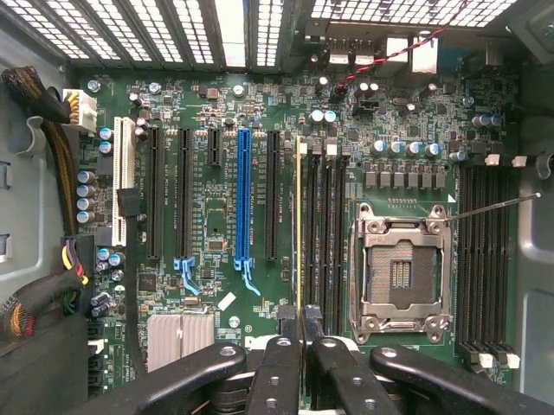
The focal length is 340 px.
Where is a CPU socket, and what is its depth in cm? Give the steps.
Location: (401, 271)
Edges: (400, 218), (400, 331)
Apparent span = 331 - 218 = 113 px
Actual span: about 8.3 cm
Depth = focal length * actual span / apparent span = 340 * 8.3 / 113 = 25.0 cm
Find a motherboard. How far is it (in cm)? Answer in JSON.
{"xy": [215, 215], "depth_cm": 24.3}
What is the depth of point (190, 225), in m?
0.238
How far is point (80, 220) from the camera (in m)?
0.229
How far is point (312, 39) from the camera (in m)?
0.223
